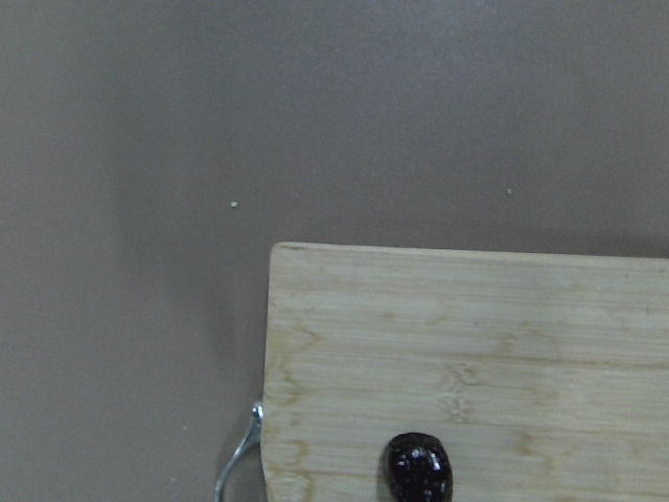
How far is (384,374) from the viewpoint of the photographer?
0.182m

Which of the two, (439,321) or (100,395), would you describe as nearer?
(439,321)

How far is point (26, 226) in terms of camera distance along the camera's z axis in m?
0.205

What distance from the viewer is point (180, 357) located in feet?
0.663

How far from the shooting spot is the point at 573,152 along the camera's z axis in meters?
0.193

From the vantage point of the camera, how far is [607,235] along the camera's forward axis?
0.193 m

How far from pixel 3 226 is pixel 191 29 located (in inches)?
4.54

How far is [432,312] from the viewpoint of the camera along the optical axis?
0.182 meters

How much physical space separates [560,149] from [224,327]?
0.507ft

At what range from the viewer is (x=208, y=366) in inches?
7.93

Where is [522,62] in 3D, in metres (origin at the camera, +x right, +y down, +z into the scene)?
(0.074, -0.075, 0.193)

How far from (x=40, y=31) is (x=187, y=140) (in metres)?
0.078

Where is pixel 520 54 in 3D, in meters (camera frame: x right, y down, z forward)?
(0.074, -0.078, 0.193)

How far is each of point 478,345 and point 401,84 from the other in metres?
0.107

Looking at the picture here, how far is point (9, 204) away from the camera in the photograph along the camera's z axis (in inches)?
8.06

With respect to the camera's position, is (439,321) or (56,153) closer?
(439,321)

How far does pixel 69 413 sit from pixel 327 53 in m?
0.186

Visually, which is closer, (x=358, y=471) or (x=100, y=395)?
(x=358, y=471)

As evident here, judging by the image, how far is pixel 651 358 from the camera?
0.590ft

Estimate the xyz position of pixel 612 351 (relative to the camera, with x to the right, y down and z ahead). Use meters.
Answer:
(0.103, 0.038, 0.180)

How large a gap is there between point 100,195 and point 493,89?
16.7cm
